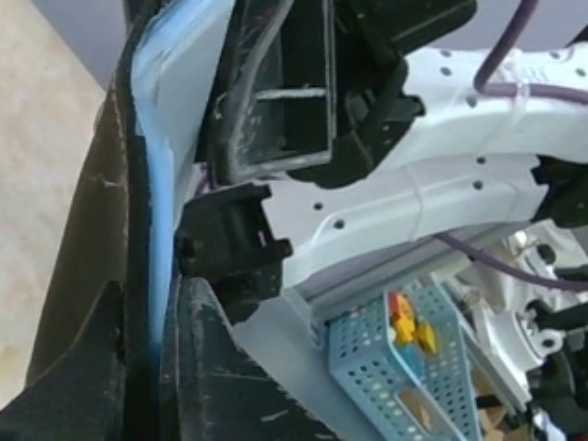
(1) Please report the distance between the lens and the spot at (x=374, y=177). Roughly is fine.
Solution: 57 centimetres
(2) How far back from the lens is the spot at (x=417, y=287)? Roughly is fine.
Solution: 123 centimetres
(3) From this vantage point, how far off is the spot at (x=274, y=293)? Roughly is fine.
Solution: 59 centimetres
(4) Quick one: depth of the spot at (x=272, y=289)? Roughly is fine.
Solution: 58 centimetres
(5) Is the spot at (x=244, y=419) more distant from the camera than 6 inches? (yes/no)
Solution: no
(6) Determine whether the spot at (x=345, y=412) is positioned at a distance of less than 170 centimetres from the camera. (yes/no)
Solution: yes
